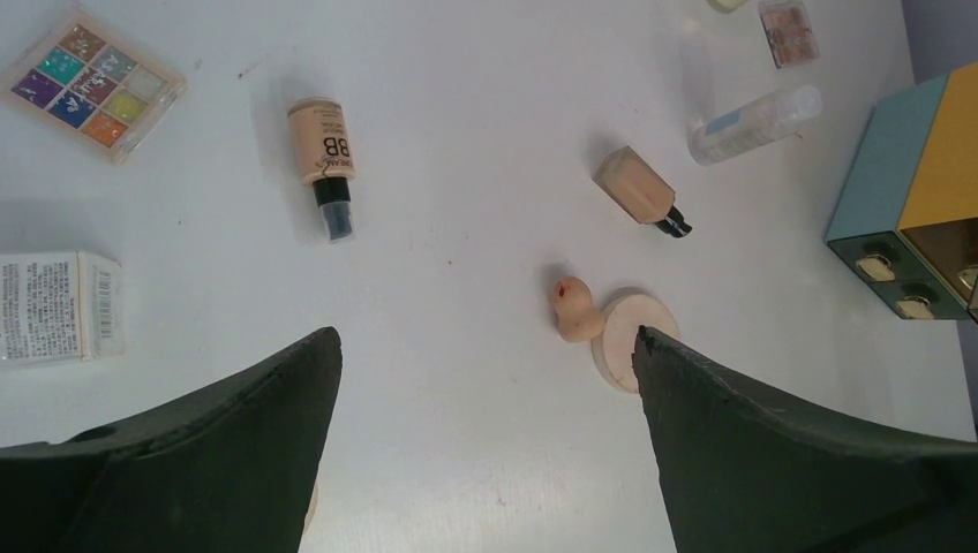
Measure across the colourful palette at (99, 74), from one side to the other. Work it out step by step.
Real size ~ 6.7 cm
Edges: (64, 128), (122, 40)
Size in pixels = sqrt((122 - 64)**2 + (128 - 40)**2) = 105 px
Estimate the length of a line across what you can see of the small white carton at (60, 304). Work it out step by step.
Real size ~ 5.4 cm
Edges: (59, 252), (62, 360)
Size in pixels = sqrt((62 - 59)**2 + (360 - 252)**2) = 108 px
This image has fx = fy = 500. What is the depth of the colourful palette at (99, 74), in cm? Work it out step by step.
Distance = focal length * real size / size in pixels = 500 * 6.7 / 105 = 31.9 cm
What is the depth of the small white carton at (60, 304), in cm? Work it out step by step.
Distance = focal length * real size / size in pixels = 500 * 5.4 / 108 = 25.0 cm
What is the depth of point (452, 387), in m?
0.38
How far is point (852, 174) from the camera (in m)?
0.59
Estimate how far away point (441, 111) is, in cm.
39.6
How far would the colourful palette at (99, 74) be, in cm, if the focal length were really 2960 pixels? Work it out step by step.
Distance = focal length * real size / size in pixels = 2960 * 6.7 / 105 = 188.9 cm
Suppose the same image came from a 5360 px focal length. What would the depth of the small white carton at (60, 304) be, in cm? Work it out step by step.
Distance = focal length * real size / size in pixels = 5360 * 5.4 / 108 = 268.0 cm
